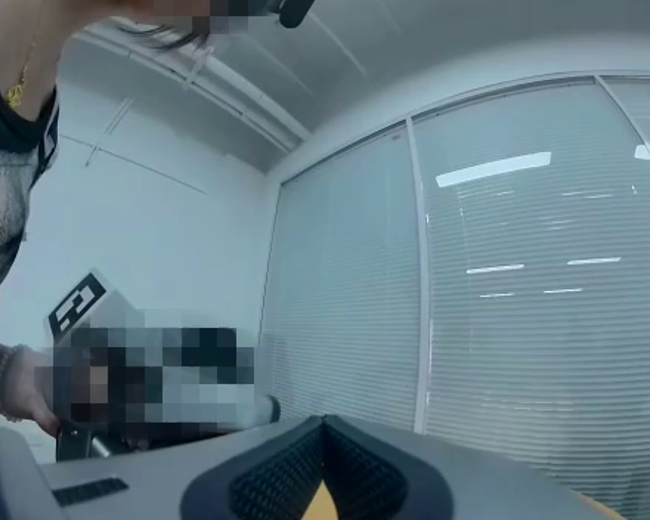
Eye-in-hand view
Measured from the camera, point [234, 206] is 1.808 meters away.
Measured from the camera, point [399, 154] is 1.181 meters away.
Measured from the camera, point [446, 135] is 1.028 meters away.
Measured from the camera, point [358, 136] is 1.403 meters away.
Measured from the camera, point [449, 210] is 0.905 meters away.
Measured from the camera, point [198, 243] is 1.520 meters away.
